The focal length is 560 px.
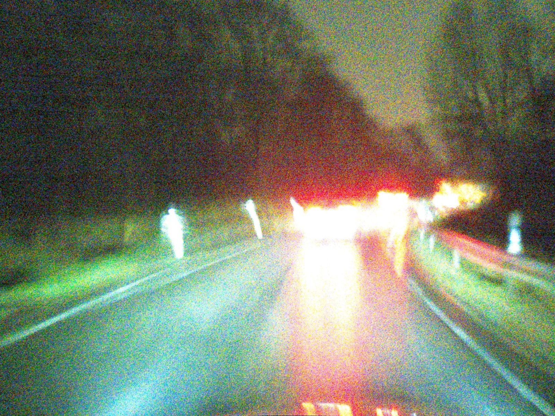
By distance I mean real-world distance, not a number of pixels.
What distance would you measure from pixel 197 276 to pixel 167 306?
291cm

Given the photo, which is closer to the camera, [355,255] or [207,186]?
[355,255]

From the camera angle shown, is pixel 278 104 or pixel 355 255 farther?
pixel 278 104

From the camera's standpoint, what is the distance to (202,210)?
28.7 m

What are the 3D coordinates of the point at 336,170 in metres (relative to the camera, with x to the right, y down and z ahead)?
(5.65, -3.42, 53.73)

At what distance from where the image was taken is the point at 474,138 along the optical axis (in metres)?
42.3

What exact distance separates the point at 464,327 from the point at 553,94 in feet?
88.9

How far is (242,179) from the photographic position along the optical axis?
34.6 metres

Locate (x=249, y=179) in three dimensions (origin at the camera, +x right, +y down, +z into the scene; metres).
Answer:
(-2.09, -2.03, 41.81)

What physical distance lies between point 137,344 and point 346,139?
40.7 m

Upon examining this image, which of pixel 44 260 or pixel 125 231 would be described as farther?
pixel 125 231

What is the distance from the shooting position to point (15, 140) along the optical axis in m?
17.1

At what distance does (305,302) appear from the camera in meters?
8.32

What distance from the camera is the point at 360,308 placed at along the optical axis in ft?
26.0

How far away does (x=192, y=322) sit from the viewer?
6804 millimetres

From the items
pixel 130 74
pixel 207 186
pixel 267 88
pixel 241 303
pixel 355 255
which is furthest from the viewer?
pixel 267 88

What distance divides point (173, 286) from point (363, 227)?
10056mm

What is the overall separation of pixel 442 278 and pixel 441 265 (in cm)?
127

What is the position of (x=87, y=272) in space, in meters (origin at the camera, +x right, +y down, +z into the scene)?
(-3.55, 1.15, 10.54)

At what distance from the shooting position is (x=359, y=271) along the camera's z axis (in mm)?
11534

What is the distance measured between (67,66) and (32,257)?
12367 mm

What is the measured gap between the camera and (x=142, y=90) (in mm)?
25395

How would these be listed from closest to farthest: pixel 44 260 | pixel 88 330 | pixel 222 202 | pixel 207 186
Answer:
pixel 88 330
pixel 44 260
pixel 207 186
pixel 222 202
